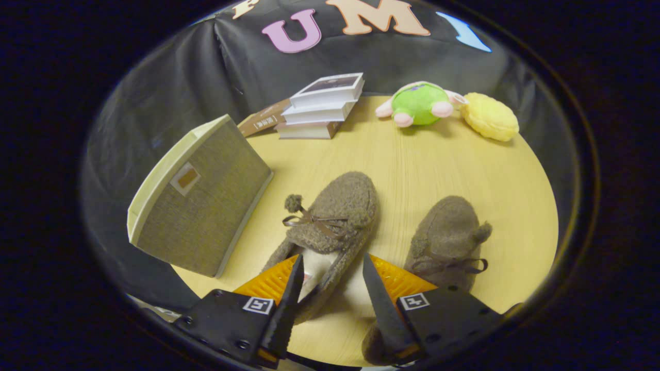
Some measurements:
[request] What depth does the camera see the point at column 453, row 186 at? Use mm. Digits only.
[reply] 233
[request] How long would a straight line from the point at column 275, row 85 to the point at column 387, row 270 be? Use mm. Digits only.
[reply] 1014
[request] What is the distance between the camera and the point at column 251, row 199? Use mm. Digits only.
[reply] 303
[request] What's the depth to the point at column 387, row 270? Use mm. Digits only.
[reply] 109
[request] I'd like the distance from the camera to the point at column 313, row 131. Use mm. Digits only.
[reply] 377
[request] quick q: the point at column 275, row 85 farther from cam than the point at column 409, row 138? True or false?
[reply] true
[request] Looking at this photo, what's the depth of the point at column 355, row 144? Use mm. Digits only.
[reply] 353
